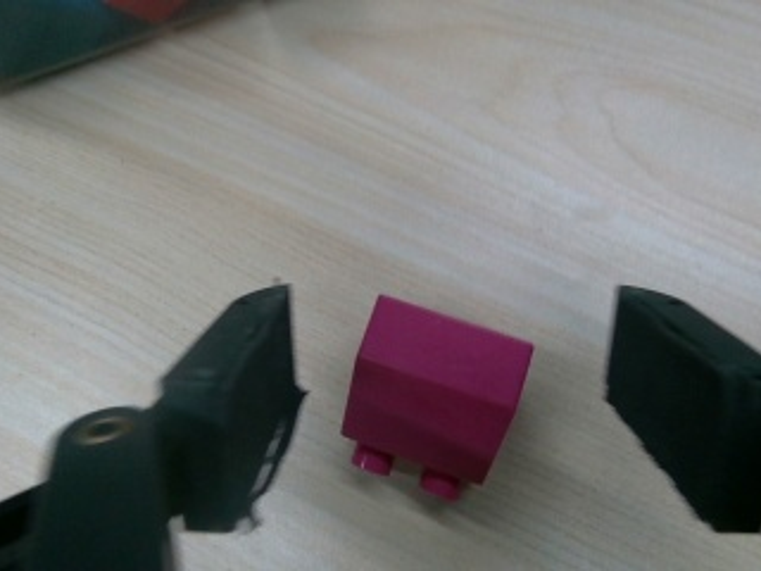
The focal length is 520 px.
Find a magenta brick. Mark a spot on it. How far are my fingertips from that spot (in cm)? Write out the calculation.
Where the fingertips would meet: pixel (448, 315), depth ≈ 11.2 cm
Magenta brick: pixel (436, 393), depth ≈ 10.3 cm
Forward = object depth − fingertip depth = 10.3 − 11.2 = -0.9 cm
Right of the fingertips ≈ -0.3 cm
Down from the fingertips ≈ 1.5 cm
Distance = √(forward² + right² + down²) = √((-0.9)² + (-0.3)² + 1.5²) = 1.8 cm
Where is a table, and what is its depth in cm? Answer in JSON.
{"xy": [640, 143], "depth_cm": 14.5}
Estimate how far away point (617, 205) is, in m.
0.141
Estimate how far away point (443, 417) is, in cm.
10.6
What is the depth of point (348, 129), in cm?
14.9
